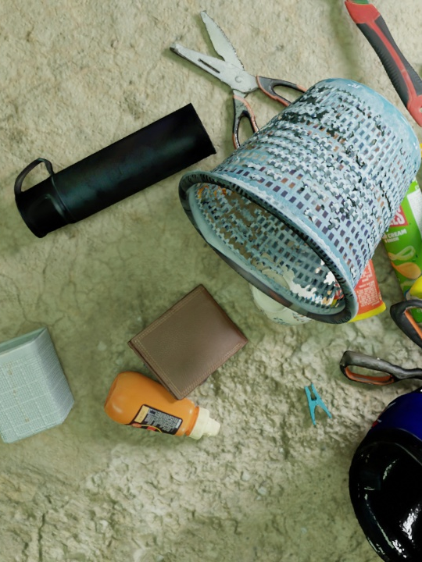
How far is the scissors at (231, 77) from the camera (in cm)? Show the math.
Edge pixels: (203, 11), (283, 105)
Real size across the line of sight ≈ 15.5 cm
Size in pixels = √((283 - 203)² + (105 - 11)²) = 123 px
Focal length ≈ 720 px
Depth = focal length × real size / size in pixels = 720 × 15.5 / 123 = 90.7 cm
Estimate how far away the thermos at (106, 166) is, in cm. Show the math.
Edge pixels: (16, 208), (203, 126)
Real size across the line of sight ≈ 24.8 cm
Size in pixels = √((203 - 16)² + (208 - 126)²) = 204 px
Depth = focal length × real size / size in pixels = 720 × 24.8 / 204 = 87.5 cm
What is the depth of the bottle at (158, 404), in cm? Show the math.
Edge pixels: (112, 383), (216, 435)
Real size across the line of sight ≈ 14.9 cm
Size in pixels = √((216 - 112)² + (435 - 383)²) = 116 px
Depth = focal length × real size / size in pixels = 720 × 14.9 / 116 = 92.5 cm
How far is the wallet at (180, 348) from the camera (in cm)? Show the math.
Edge pixels: (153, 372), (225, 311)
Real size across the line of sight ≈ 12.0 cm
Size in pixels = √((225 - 153)² + (372 - 311)²) = 94 px
Depth = focal length × real size / size in pixels = 720 × 12.0 / 94 = 91.9 cm
